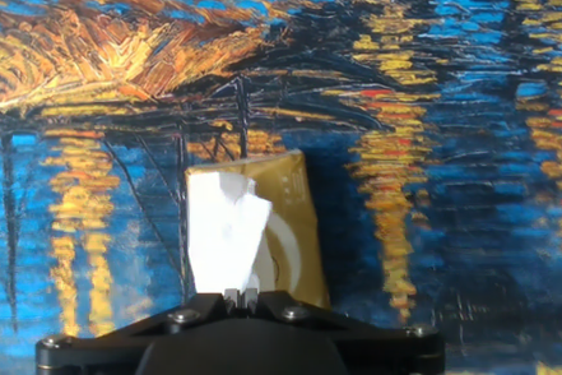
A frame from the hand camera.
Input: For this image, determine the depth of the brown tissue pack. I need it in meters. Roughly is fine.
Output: From where the picture was taken, the brown tissue pack is about 0.40 m away.
